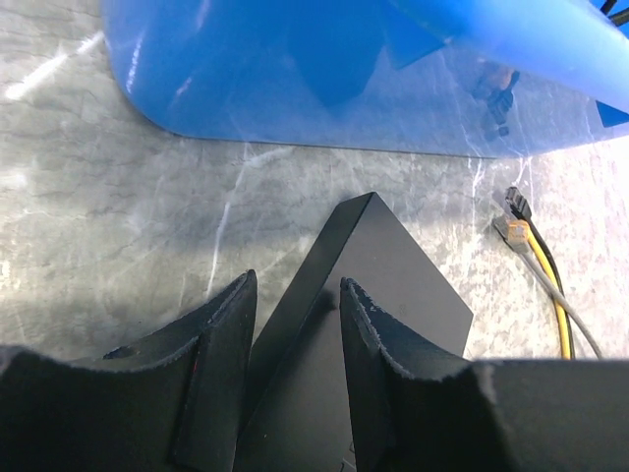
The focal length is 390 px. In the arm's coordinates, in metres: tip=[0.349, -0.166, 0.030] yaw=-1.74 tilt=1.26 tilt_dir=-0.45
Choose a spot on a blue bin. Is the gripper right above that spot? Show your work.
Blue bin: at (173, 54)
Where the gripper would land: (268, 289)
Offset right in the picture ≈ -0.067 m
Offset up in the picture ≈ 0.047 m
Picture right, in the arm's axes = (cos(yaw), sin(yaw)) = (cos(-1.74), sin(-1.74)) = (-0.168, -0.986)
Picture up, in the arm's axes = (-sin(yaw), cos(yaw)) = (0.986, -0.168)
Move = offset right * picture right + offset up * picture up = -0.067 * (-0.168, -0.986) + 0.047 * (0.986, -0.168) = (0.058, 0.058) m
Target = tip + move = (0.349, -0.166) + (0.058, 0.058) = (0.407, -0.108) m
Distance to move = sqrt(0.058^2 + 0.058^2) = 0.082 m
Lined up (within 0.02 m)? 0.082 >= 0.02, so no
